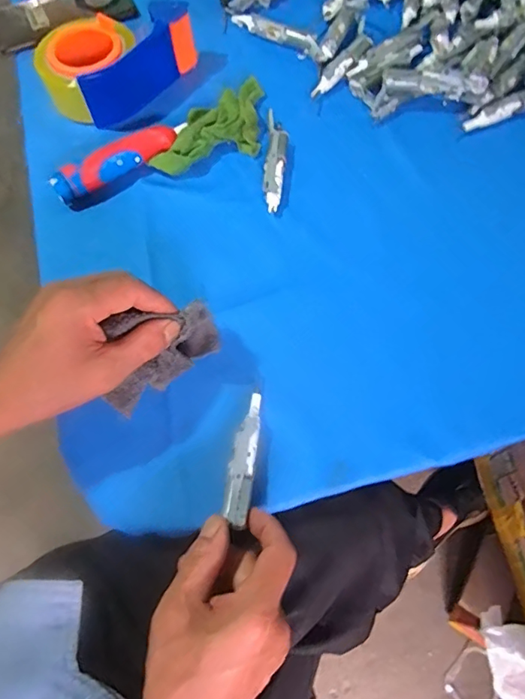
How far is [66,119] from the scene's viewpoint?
520mm

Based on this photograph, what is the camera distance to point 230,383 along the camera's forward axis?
413 millimetres

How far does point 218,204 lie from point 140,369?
0.204 metres

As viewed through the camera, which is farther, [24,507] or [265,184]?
[24,507]

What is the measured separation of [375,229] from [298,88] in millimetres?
191

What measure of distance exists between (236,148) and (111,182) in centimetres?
13.0

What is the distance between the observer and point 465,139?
51.6 centimetres

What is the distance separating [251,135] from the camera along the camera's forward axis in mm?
513

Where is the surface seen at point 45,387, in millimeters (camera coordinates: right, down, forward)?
(-141, 25, 324)

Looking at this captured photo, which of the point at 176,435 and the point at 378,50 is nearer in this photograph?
the point at 176,435

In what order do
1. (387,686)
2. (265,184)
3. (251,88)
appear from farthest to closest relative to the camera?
(387,686)
(251,88)
(265,184)

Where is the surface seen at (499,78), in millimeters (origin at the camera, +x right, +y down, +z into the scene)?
(252, -288, 529)

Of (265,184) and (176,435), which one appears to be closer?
(176,435)

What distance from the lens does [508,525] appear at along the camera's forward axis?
716 millimetres

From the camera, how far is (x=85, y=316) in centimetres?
32.9

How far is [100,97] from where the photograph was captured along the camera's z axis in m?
0.511

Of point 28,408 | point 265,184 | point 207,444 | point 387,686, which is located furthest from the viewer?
point 387,686

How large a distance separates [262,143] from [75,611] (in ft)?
1.480

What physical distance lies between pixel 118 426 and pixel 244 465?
10.7 cm

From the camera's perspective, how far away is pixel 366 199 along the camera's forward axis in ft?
1.639

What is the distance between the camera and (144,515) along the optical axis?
0.378m

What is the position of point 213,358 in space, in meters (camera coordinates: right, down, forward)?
(-0.041, 0.008, 0.421)

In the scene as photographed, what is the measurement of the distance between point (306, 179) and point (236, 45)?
209 mm
